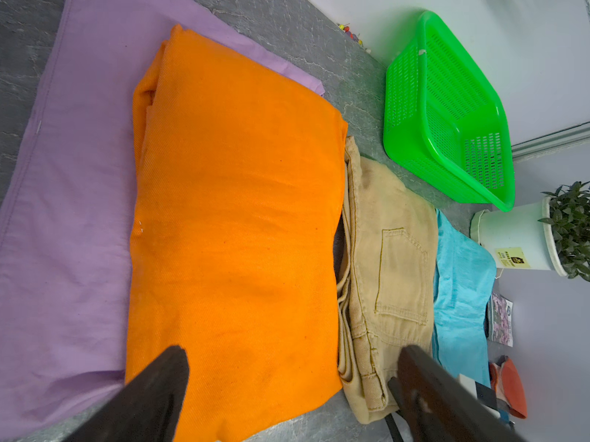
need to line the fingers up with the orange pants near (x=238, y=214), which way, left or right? left
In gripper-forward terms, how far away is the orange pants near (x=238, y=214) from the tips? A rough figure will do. roughly 15cm
